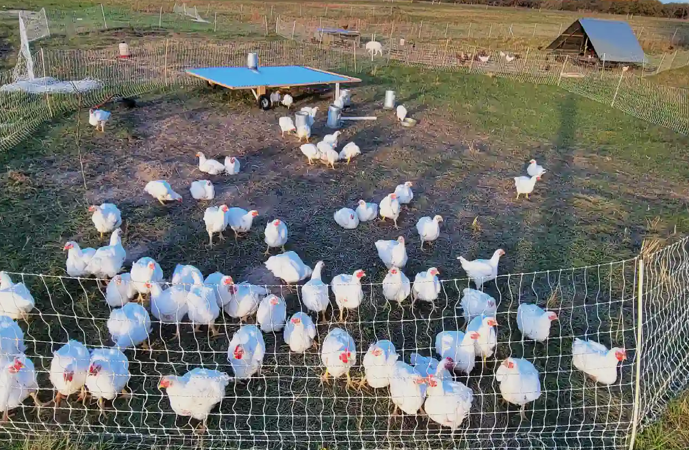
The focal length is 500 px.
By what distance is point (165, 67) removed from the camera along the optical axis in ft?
45.8

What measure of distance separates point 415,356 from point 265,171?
5326 mm

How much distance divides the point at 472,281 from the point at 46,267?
497 cm

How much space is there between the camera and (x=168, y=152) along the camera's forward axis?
30.7ft

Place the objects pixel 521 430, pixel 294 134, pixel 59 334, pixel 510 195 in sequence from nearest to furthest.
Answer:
pixel 521 430, pixel 59 334, pixel 510 195, pixel 294 134

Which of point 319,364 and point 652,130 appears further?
point 652,130

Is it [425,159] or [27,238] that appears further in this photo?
[425,159]

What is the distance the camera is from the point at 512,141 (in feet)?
36.4

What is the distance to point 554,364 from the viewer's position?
16.1 feet

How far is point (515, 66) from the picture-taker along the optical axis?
1899cm

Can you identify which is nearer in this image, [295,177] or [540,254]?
[540,254]

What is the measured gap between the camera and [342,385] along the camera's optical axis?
4.64 m

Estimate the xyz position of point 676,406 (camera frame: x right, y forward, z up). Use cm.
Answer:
(283, 423, -154)

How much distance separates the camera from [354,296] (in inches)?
199

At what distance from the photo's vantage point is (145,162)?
8.83 metres

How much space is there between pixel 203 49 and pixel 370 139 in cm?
1048

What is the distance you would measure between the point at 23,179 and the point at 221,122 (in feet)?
13.8

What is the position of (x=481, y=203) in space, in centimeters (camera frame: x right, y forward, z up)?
(224, 809, 36)

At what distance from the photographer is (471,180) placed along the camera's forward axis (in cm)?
893

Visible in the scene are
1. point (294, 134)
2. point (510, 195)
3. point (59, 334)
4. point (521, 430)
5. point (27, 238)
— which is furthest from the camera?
point (294, 134)

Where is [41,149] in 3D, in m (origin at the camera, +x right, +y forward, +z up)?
(-5.36, 9.01, 1.34)

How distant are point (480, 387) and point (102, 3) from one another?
37.0 meters

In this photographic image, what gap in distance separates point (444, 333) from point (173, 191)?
466 cm
